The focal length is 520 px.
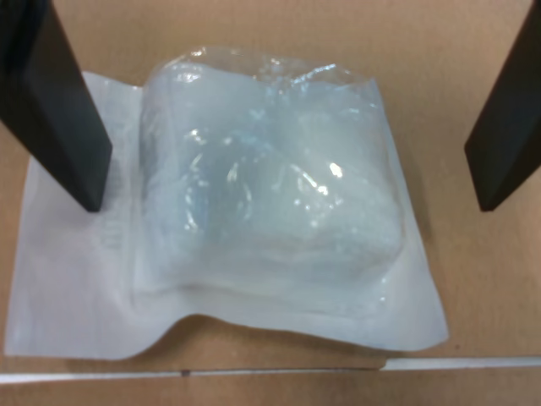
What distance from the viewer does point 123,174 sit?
116mm

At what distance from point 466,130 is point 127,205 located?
0.10 meters

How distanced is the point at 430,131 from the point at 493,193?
0.139ft

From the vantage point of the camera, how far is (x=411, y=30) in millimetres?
167

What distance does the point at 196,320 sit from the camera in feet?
0.36

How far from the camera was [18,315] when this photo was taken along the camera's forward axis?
0.10m

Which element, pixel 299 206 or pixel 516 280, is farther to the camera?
pixel 516 280

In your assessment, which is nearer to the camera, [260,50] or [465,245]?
[465,245]

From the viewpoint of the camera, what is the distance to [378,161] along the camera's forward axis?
0.359 feet

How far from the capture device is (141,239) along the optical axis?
10.7cm

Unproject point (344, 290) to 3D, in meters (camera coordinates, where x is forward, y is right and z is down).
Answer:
(0.110, 0.015, 0.019)

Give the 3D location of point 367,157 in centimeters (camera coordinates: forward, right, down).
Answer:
(10.8, 2.0, -0.9)

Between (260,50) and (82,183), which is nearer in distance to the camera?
(82,183)

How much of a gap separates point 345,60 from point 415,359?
8.8 centimetres

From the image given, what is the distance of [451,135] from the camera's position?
0.484 feet

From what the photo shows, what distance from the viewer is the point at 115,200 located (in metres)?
0.11

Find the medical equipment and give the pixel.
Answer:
[263,211]
